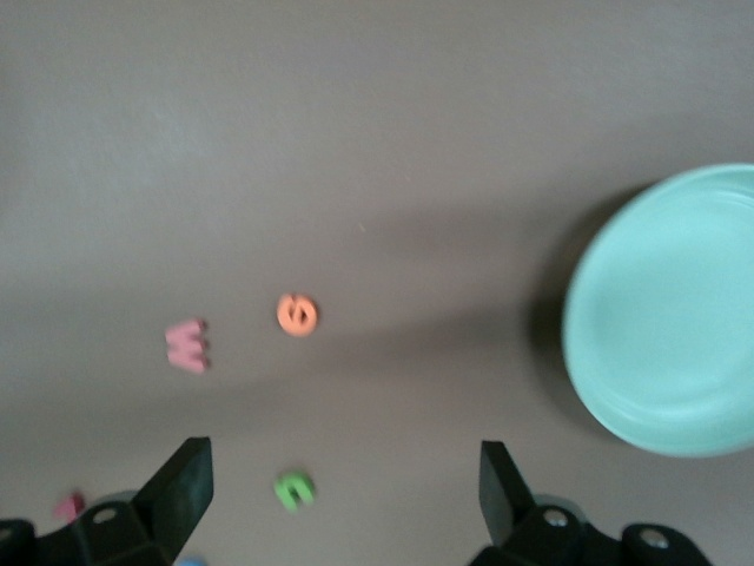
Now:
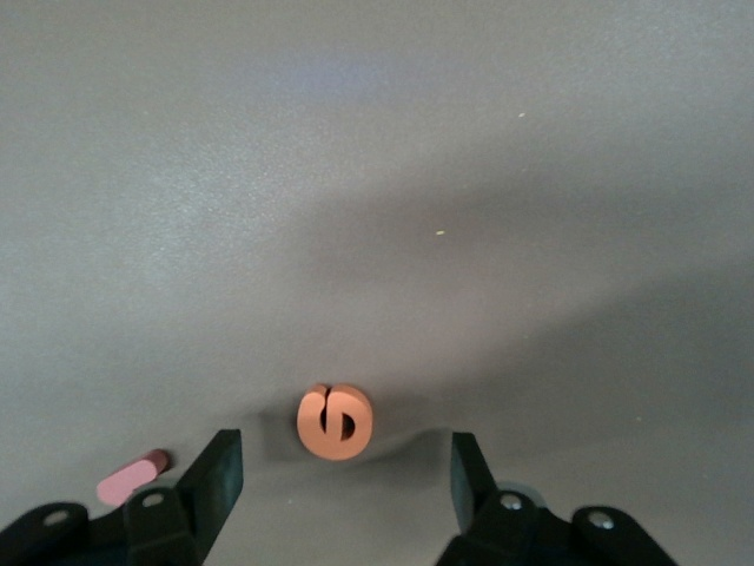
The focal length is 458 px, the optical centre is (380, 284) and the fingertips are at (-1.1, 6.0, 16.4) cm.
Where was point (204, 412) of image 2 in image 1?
[226, 301]
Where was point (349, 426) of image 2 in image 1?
[305, 318]
